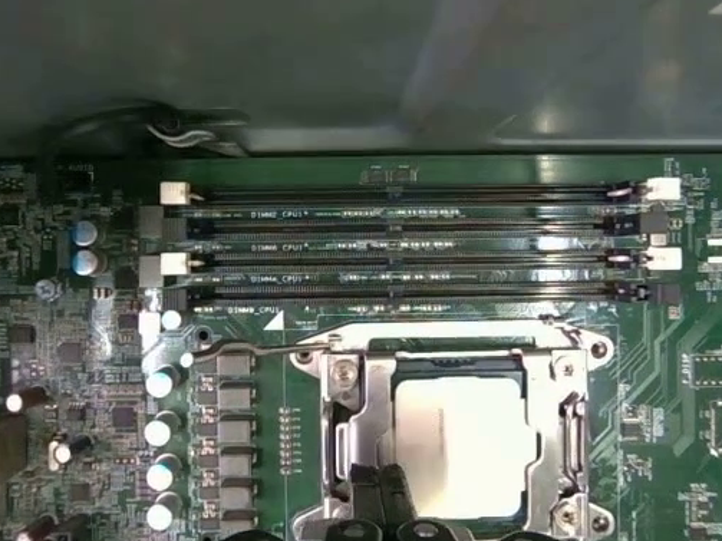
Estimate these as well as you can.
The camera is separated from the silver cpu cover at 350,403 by 17.7 cm.
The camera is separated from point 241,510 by 17.6 cm.
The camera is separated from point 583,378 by 17.9 cm.
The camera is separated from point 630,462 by 18.6 cm.
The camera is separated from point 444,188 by 18.1 cm.
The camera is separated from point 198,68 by 11.1 cm.
